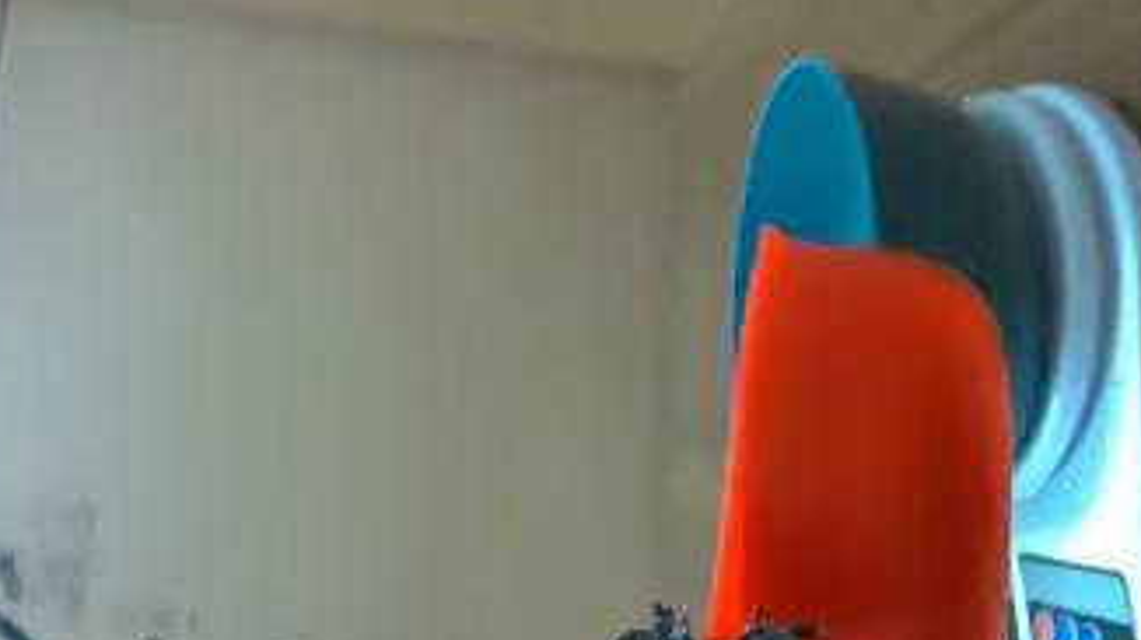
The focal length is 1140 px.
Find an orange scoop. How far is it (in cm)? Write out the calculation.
Pixel: (866, 498)
Edges: (730, 488), (1009, 519)
Span in the image = √((1009 - 730)² + (519 - 488)²) = 281 px
Physical span ≈ 3.1 cm
Distance = focal length × physical span / span in the image = 1140 × 3.1 / 281 = 12.6 cm
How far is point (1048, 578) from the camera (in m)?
0.367
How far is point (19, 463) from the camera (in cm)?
101.1
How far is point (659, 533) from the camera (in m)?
1.141
